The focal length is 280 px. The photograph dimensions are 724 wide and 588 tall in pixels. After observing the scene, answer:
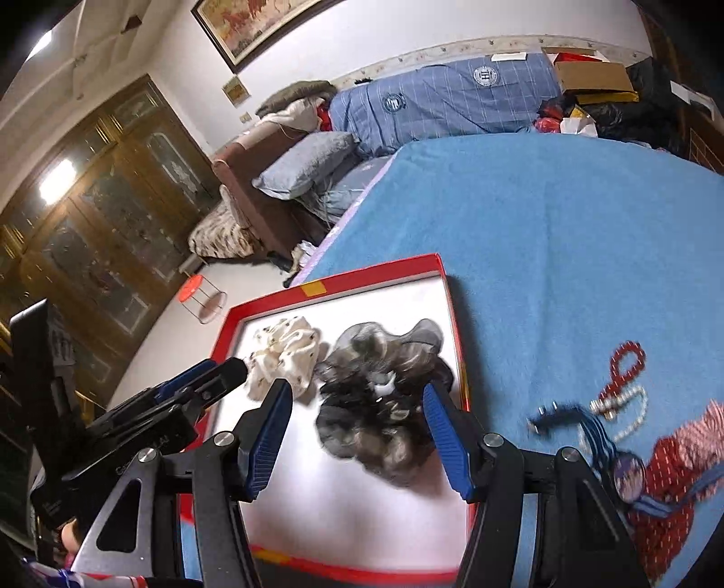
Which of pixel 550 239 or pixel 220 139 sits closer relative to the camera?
pixel 550 239

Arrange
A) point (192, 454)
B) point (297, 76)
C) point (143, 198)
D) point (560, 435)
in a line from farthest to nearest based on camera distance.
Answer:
point (143, 198), point (297, 76), point (560, 435), point (192, 454)

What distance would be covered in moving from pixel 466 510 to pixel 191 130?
4010mm

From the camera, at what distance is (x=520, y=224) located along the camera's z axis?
26.6 centimetres

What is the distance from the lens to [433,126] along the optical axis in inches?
47.60

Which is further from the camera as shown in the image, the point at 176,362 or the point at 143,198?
the point at 143,198

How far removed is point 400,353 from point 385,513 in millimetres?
117

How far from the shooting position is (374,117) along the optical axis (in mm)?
1373

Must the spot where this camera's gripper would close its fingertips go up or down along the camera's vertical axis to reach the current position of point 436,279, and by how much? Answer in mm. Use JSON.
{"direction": "up", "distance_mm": 68}

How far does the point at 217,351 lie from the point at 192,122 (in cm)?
365.0

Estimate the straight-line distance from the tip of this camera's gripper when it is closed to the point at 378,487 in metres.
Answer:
0.100

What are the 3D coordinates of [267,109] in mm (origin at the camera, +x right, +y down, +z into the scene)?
(-587, -1320, 1390)

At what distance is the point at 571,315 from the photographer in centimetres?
18.3

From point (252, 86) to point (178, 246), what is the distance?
6.730 feet

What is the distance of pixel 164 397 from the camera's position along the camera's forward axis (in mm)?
155

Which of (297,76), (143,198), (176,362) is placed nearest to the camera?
(297,76)

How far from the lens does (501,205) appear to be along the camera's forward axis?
29.7cm

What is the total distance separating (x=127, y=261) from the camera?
2308 millimetres

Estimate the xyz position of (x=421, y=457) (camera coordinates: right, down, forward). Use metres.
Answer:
(0.039, 0.089, 0.147)

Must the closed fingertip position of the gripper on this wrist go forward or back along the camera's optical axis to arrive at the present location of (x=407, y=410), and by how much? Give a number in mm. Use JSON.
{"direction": "forward", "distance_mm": 28}

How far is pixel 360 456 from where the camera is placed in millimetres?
148

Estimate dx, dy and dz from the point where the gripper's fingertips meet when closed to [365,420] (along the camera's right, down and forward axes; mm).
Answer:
(4, 29, 28)

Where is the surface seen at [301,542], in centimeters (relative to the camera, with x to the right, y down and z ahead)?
(-4.4, 18.2, 15.7)

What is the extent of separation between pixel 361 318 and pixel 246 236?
6.013ft

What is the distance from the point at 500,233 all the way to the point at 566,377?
178 mm

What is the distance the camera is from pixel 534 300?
209 mm

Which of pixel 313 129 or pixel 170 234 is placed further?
pixel 170 234
